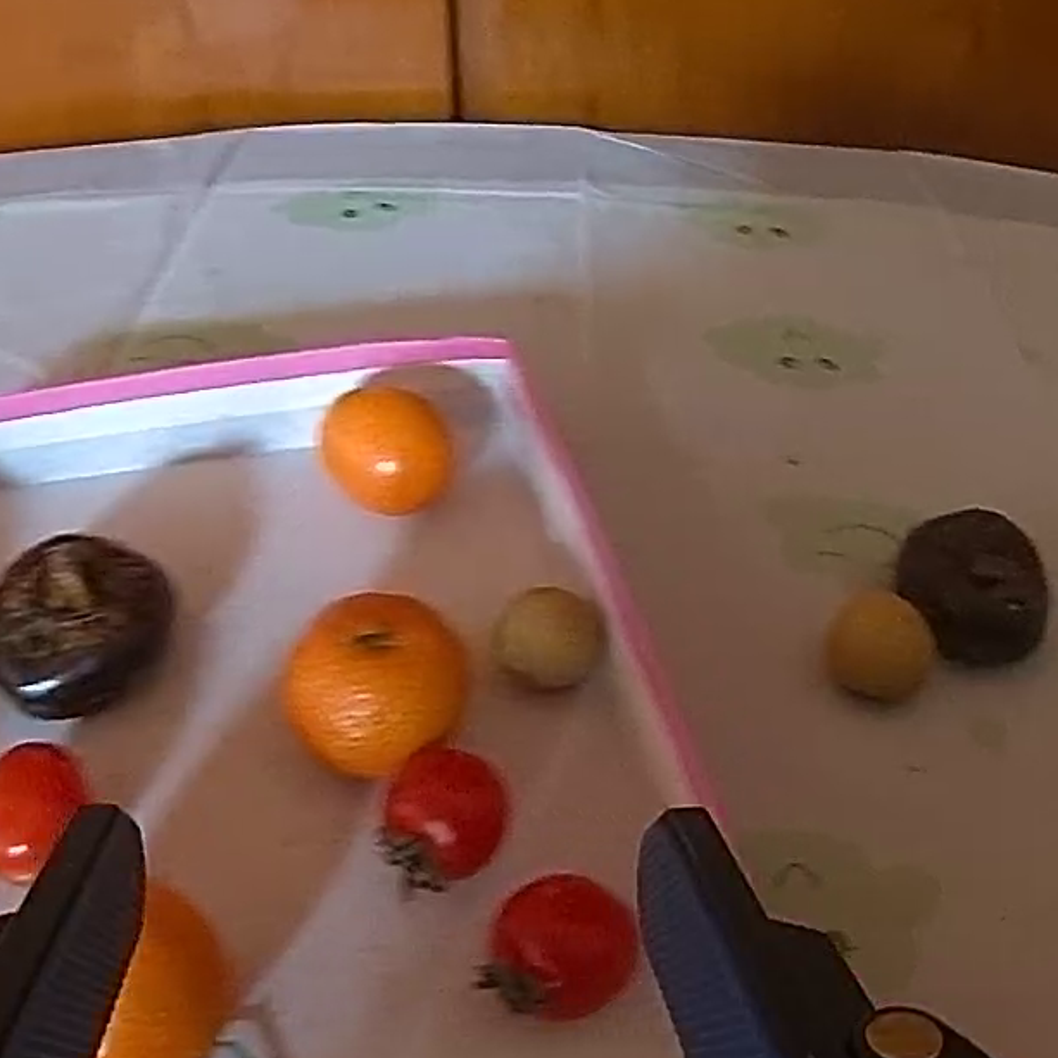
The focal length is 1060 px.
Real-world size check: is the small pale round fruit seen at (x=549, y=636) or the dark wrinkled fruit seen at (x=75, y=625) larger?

the dark wrinkled fruit

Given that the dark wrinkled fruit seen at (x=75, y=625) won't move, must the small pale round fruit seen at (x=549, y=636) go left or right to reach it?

left

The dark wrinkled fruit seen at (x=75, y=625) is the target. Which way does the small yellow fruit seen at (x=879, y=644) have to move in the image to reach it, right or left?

left

